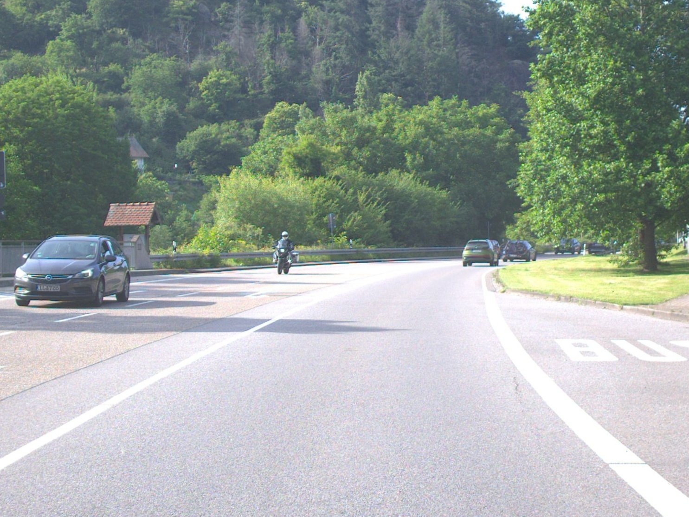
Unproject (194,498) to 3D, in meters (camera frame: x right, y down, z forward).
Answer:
(-0.88, 1.39, 9.30)

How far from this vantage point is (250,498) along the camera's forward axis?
946cm

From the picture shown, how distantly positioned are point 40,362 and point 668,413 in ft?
26.7

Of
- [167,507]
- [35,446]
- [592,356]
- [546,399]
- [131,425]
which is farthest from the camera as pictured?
[592,356]

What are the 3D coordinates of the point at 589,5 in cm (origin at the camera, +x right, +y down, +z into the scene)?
(977, -1001, 6330)

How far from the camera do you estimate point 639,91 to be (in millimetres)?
61719

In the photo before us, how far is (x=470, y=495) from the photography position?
9.47 m

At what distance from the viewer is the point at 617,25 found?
62065 mm

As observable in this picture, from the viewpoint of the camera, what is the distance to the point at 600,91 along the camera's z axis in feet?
203

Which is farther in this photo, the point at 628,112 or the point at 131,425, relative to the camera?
the point at 628,112

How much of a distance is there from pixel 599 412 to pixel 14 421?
5.04m

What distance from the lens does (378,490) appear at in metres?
9.69

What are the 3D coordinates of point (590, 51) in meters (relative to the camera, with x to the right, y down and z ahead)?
(9.94, -8.31, 64.31)

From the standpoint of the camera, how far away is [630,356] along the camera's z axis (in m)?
20.8

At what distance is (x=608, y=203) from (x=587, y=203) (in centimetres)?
82

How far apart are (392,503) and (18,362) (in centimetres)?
1059

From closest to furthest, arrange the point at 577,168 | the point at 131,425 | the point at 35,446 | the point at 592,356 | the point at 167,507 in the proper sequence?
the point at 167,507 < the point at 35,446 < the point at 131,425 < the point at 592,356 < the point at 577,168

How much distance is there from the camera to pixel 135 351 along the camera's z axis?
20771 millimetres

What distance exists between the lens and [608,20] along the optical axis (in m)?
61.9

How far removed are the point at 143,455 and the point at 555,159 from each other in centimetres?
5594

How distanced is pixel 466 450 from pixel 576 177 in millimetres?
51143

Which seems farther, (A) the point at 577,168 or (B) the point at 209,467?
(A) the point at 577,168
